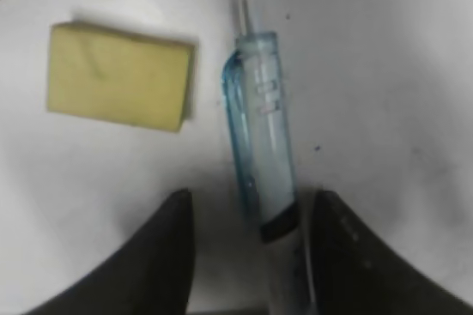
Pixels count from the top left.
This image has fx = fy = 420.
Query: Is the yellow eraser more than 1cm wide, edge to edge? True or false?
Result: true
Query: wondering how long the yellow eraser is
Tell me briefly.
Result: The length of the yellow eraser is about 3.3cm.
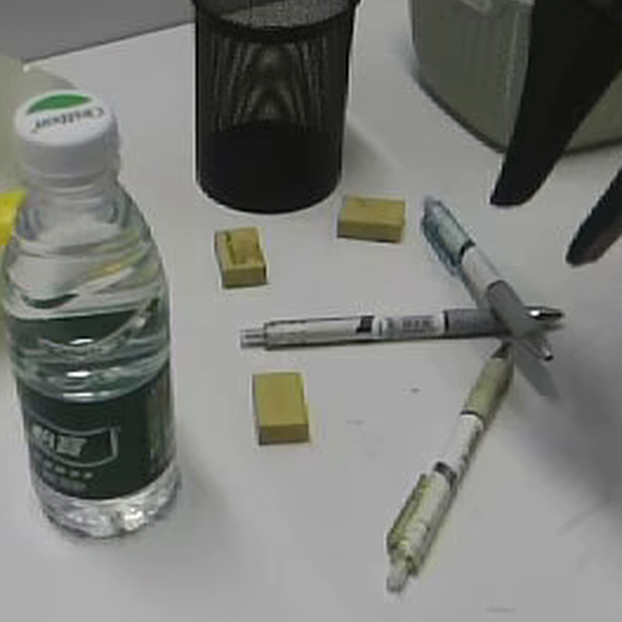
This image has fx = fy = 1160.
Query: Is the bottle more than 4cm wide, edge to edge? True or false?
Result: true
